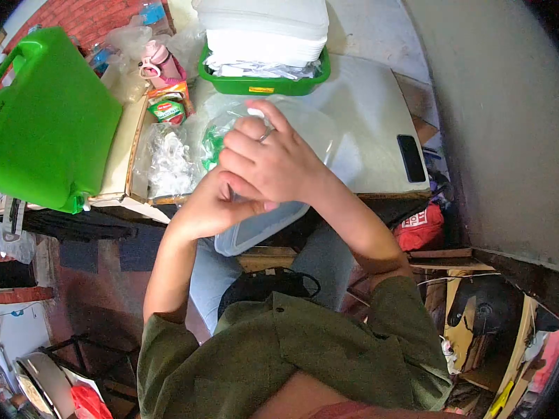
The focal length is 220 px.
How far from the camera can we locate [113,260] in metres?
1.079

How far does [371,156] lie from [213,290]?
61.4 cm

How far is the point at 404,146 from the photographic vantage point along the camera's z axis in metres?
0.617

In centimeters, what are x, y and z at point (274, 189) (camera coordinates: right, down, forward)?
(-0.5, -2.0, 22.1)

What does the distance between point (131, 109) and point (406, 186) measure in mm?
847

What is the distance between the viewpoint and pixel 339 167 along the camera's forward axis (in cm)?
60.7

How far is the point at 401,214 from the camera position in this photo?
74.5 cm

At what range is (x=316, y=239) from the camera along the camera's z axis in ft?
2.260

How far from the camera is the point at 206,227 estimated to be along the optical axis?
0.727 ft

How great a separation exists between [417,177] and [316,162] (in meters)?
0.554

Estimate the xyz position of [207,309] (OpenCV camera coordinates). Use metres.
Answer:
(-0.200, 0.279, 0.528)

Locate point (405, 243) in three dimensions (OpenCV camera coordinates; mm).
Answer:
(823, 214, 1213)

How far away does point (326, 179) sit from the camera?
0.822 feet

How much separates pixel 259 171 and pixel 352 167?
47.7 centimetres

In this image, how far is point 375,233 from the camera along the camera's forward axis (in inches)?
11.11

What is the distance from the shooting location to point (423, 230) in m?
1.127
